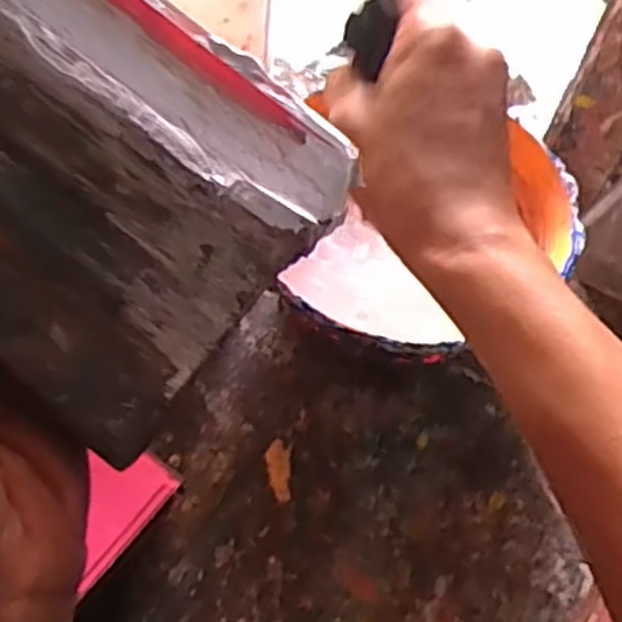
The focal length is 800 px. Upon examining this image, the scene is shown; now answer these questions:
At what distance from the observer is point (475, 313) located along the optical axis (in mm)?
286

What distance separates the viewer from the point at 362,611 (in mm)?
398

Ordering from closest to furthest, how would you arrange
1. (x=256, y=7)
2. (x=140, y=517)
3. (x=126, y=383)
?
(x=126, y=383), (x=140, y=517), (x=256, y=7)

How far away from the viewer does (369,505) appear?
421mm

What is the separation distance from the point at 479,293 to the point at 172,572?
0.707 ft

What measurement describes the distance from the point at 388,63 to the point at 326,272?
14.5cm

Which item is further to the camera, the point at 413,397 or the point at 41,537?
the point at 413,397

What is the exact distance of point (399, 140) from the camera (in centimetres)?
30.3

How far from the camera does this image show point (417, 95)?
30.3cm

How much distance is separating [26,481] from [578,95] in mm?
404

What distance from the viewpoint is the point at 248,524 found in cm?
41.2

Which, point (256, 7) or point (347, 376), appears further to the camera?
point (347, 376)

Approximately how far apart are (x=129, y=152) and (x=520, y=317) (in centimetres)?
13.8

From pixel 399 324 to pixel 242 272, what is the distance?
23.0 centimetres

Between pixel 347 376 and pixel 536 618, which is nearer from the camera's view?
pixel 536 618

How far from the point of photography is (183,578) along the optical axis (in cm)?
39.4

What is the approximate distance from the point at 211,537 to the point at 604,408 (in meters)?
0.228

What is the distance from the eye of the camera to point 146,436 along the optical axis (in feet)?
0.741

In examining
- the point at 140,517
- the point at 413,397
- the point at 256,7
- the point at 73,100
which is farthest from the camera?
the point at 413,397

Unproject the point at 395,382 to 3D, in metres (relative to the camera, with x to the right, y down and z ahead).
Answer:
(0.046, 0.038, 0.448)

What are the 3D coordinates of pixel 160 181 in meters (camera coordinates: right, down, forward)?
(-0.040, -0.035, 0.210)

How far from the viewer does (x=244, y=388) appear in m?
0.443

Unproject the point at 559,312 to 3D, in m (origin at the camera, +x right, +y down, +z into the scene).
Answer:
(0.081, 0.000, 0.266)
